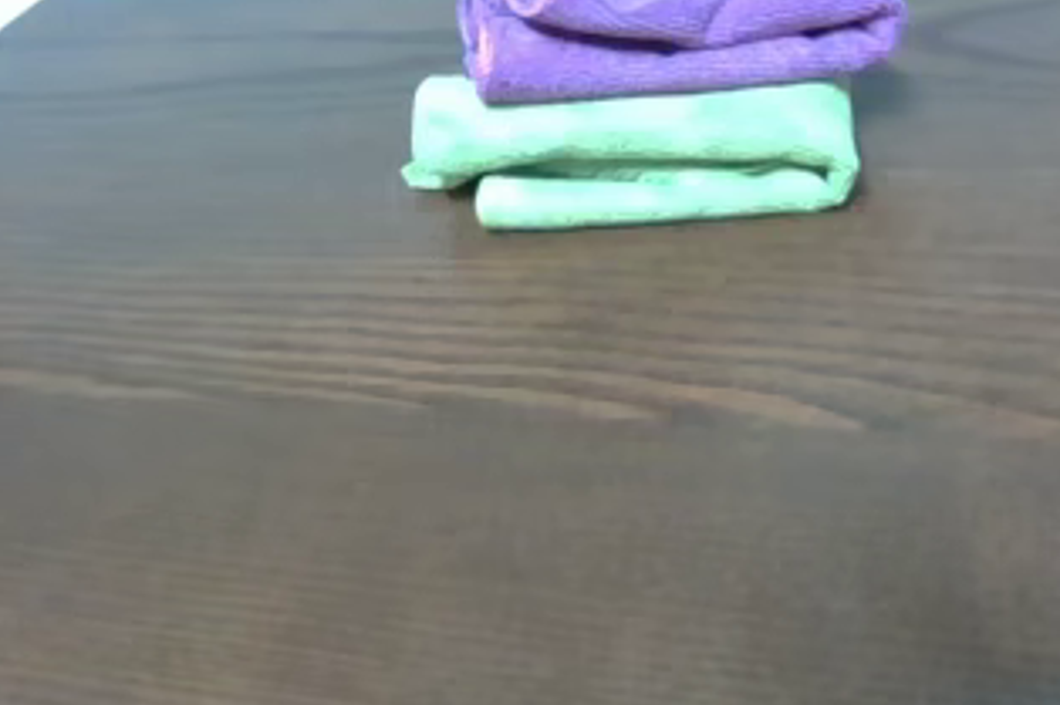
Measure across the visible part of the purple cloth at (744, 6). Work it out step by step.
Actual size: about 15.4 cm
Edge pixels: (460, 16), (899, 1)
Size in the image = sqrt((899 - 460)^2 + (16 - 1)^2) = 439 px
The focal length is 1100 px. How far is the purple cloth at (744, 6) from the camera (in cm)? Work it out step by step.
Depth = focal length * actual size / size in the image = 1100 * 15.4 / 439 = 38.6 cm
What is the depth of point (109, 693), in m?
0.284
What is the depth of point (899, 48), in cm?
47.7
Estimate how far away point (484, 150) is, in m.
0.393
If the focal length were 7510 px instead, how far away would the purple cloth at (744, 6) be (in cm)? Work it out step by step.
Depth = focal length * actual size / size in the image = 7510 * 15.4 / 439 = 263.4 cm
